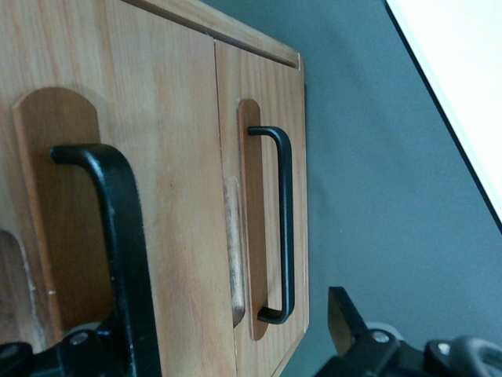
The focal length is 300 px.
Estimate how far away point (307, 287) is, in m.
0.395
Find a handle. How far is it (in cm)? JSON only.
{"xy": [107, 166], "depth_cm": 10.5}
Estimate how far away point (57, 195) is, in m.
0.115
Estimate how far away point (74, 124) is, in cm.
12.1
